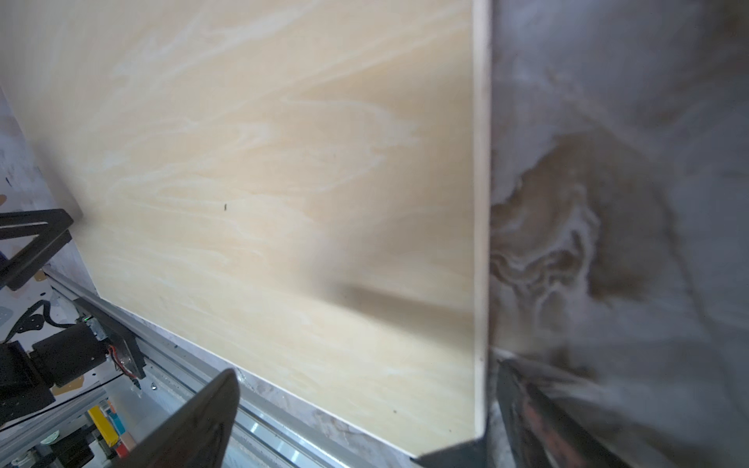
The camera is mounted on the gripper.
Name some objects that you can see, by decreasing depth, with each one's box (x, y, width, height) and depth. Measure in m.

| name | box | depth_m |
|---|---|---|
| yellow block | [88, 406, 31, 41] | 0.666 |
| light wooden board | [0, 0, 488, 455] | 0.112 |

